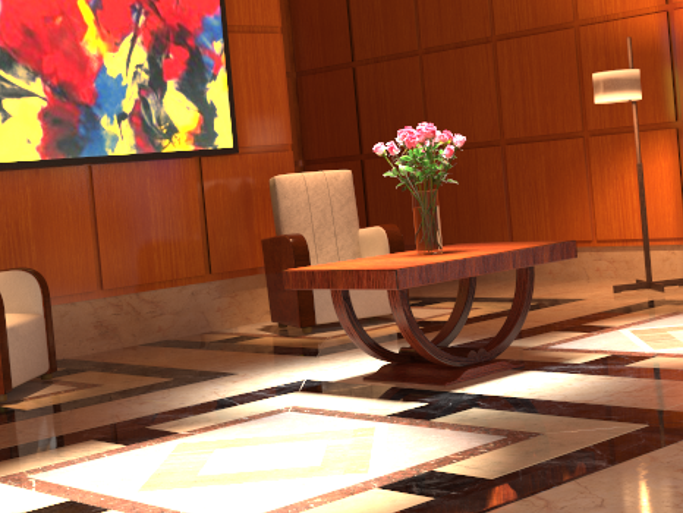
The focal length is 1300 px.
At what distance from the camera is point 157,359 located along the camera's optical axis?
7255mm

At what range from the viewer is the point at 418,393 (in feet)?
17.7

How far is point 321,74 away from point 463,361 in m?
6.19

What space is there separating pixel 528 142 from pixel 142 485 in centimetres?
620

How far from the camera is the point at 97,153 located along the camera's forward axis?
775cm

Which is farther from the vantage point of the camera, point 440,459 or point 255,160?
point 255,160

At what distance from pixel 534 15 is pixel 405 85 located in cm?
147

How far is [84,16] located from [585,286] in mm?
3872

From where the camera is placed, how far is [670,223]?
8915 millimetres

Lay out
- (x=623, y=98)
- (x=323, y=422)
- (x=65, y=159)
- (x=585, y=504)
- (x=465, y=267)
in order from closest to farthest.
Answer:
(x=585, y=504) → (x=323, y=422) → (x=465, y=267) → (x=65, y=159) → (x=623, y=98)

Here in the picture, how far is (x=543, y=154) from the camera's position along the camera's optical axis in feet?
31.8

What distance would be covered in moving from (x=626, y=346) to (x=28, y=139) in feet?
11.7

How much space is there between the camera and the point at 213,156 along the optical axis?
8411mm

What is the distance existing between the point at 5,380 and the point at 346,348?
5.95 ft

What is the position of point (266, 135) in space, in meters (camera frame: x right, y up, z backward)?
(-0.50, 0.81, -8.67)

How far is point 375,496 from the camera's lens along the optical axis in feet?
12.3

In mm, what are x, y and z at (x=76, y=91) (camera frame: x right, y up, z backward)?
(-1557, 972, -7662)

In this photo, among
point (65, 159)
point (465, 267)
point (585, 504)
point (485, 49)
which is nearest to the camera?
point (585, 504)

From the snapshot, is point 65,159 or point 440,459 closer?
point 440,459

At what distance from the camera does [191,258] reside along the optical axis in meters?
8.27

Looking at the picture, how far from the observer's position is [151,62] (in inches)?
315

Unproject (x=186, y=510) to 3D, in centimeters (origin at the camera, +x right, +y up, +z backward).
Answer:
(-45, -73, -380)

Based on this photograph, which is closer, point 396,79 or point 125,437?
point 125,437
